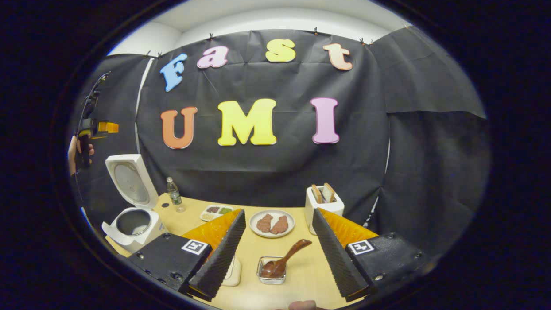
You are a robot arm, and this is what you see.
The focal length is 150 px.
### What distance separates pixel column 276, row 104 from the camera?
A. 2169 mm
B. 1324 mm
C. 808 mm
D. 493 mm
C.

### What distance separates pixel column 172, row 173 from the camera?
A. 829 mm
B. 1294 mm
A.

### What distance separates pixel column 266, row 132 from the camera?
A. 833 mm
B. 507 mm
A.

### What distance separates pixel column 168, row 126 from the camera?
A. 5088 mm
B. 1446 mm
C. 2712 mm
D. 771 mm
D.

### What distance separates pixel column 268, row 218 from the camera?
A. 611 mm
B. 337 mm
A.

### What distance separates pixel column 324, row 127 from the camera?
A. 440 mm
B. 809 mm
B.

